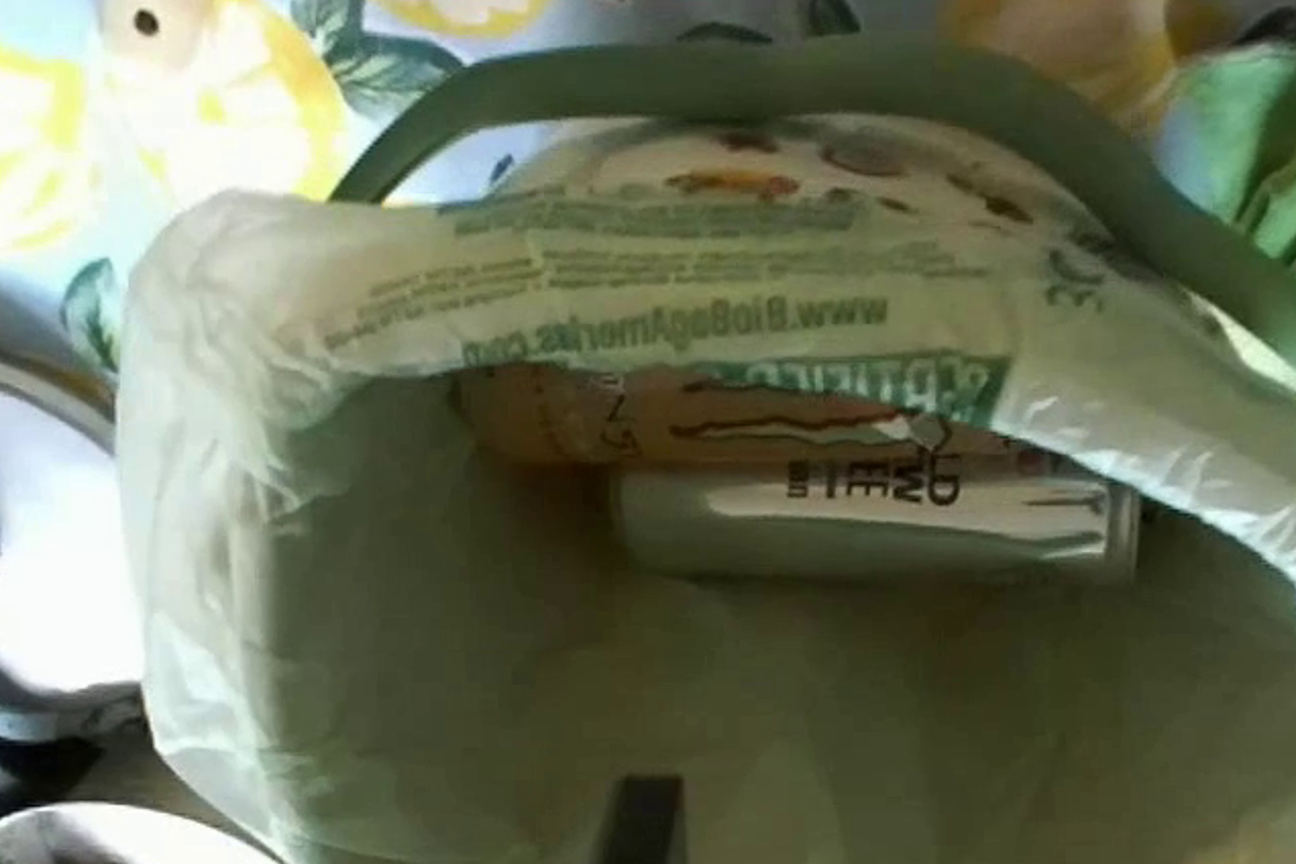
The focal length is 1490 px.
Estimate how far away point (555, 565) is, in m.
0.456
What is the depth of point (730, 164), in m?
0.360
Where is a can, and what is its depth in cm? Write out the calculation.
Location: (944, 514)
Edges: (614, 510), (1137, 517)
Size in pixels = sqrt((1137 - 614)**2 + (517 - 510)**2) = 523 px
Real size ~ 15.1 cm
Distance from the camera = focal length * real size / size in pixels = 1490 * 15.1 / 523 = 43.0 cm
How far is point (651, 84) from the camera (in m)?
0.368
